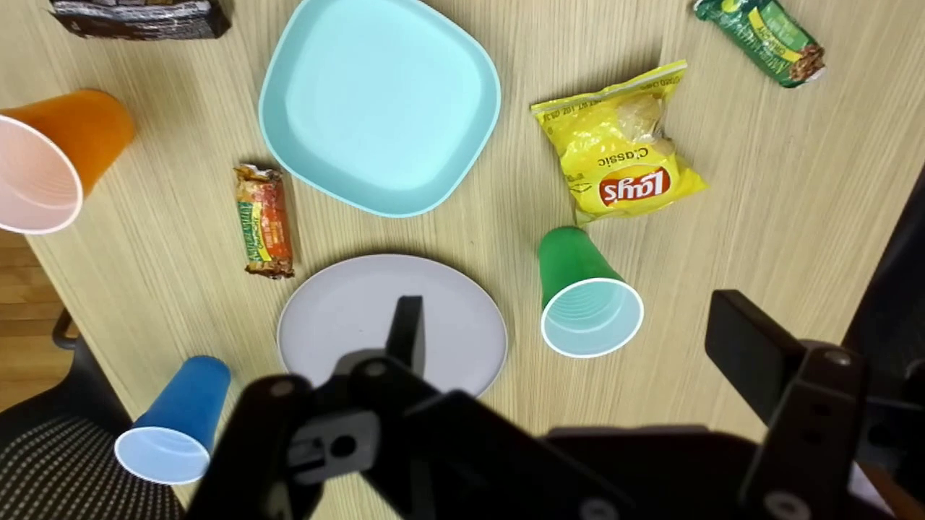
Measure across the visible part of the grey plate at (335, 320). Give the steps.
True span ~ 25.4 cm
Edge pixels: (281, 316), (505, 328)
Apparent span = sqrt((505 - 281)**2 + (328 - 316)**2) = 224 px
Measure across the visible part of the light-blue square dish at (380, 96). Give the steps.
True span ~ 18.7 cm
Edge pixels: (277, 46), (478, 154)
Apparent span = sqrt((478 - 277)**2 + (154 - 46)**2) = 228 px
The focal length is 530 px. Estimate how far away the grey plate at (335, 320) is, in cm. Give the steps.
Depth = focal length * true span / apparent span = 530 * 25.4 / 224 = 60.1 cm
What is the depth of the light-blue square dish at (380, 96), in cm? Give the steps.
Depth = focal length * true span / apparent span = 530 * 18.7 / 228 = 43.5 cm
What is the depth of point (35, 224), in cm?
39.3
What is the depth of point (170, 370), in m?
0.644
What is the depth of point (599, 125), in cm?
45.3
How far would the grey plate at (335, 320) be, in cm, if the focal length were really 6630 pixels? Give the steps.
Depth = focal length * true span / apparent span = 6630 * 25.4 / 224 = 751.8 cm
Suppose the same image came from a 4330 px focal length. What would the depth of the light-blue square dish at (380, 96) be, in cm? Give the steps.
Depth = focal length * true span / apparent span = 4330 * 18.7 / 228 = 355.1 cm
